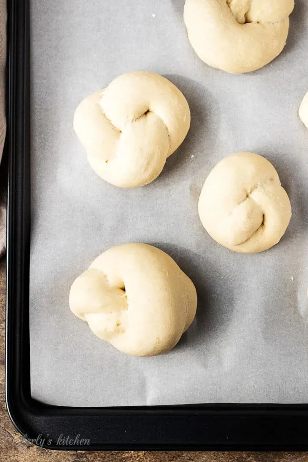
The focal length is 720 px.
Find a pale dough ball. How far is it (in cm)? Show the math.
Location: (136, 299)
Opposite edges: (75, 279), (193, 319)
Size in pixels = sqrt((193 - 75)^2 + (319 - 279)^2) = 125 px
Physical size: about 8.0 cm
Distance from the camera = focal length * physical size / size in pixels = 720 * 8.0 / 125 = 46.1 cm
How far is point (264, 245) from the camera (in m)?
0.480
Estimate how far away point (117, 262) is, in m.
0.467
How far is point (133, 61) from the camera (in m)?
0.497
